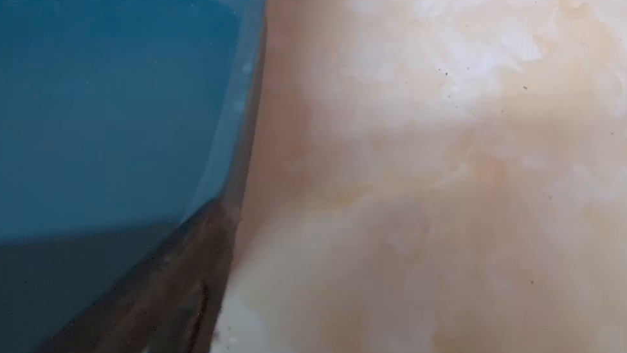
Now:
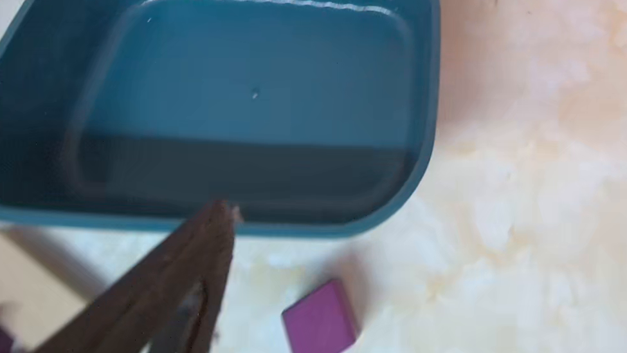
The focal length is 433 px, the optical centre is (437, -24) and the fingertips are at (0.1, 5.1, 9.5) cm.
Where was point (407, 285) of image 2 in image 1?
out of view
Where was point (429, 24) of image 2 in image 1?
out of view
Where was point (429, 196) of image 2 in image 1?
[271, 302]
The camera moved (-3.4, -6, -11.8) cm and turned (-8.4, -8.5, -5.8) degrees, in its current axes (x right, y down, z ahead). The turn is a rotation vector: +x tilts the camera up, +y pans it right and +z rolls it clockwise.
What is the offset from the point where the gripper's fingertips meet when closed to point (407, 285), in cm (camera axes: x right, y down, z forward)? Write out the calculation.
In image 1: out of view, so can't triangulate
Depth ≈ 25.3 cm
Right of the camera ≈ -1.8 cm
Down from the camera ≈ 16.8 cm
From the fingertips = (right, down, depth) - fingertips = (-1.8, 16.8, 25.3) - (0.1, 5.1, 9.5) = (-1.9, 11.7, 15.8) cm
If I closed now, would that point be between the fingertips? no
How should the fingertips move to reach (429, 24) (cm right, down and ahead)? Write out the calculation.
In image 1: out of view, so can't triangulate
Depth ≈ 27.0 cm
Right of the camera ≈ -0.5 cm
Down from the camera ≈ 2.8 cm
From the fingertips = (right, down, depth) - fingertips = (-0.5, 2.8, 27.0) - (0.1, 5.1, 9.5) = (-0.6, -2.3, 17.5) cm
If I closed now, would that point be between the fingertips? no
